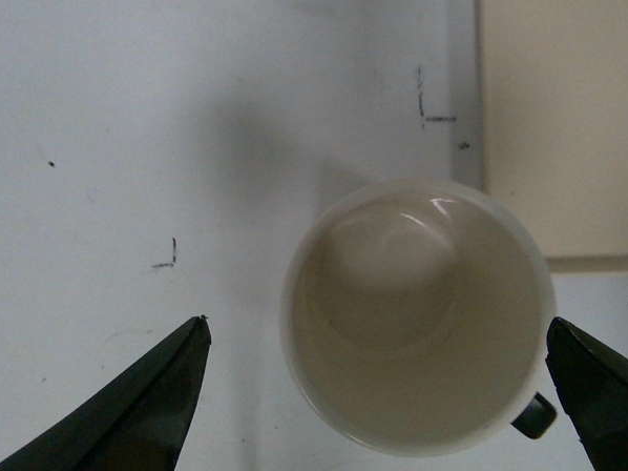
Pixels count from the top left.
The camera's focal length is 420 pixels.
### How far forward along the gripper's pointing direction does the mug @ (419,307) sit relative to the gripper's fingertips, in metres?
0.089

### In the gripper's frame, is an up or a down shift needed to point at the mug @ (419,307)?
down

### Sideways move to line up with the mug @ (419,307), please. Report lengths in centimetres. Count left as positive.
-3.7

